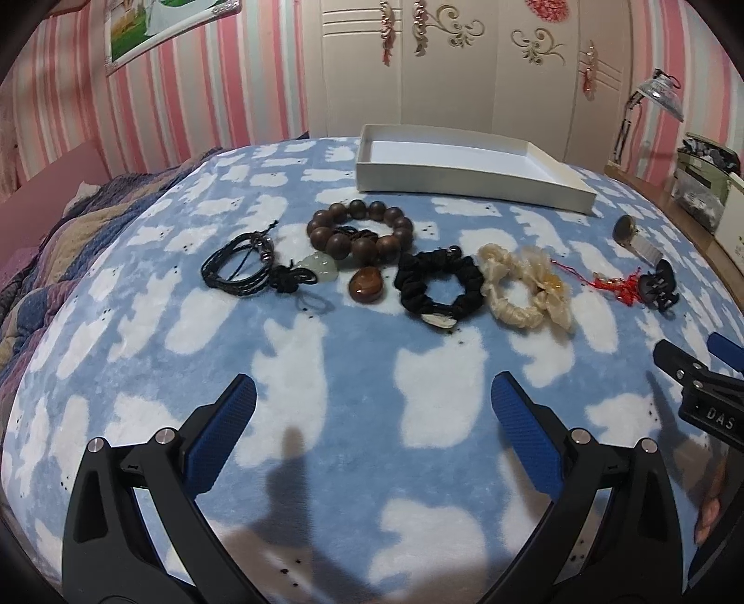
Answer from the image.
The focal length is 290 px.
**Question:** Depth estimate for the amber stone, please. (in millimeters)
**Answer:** ~192 mm

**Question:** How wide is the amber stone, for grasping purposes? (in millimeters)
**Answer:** ~25 mm

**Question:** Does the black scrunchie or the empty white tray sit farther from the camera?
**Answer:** The empty white tray

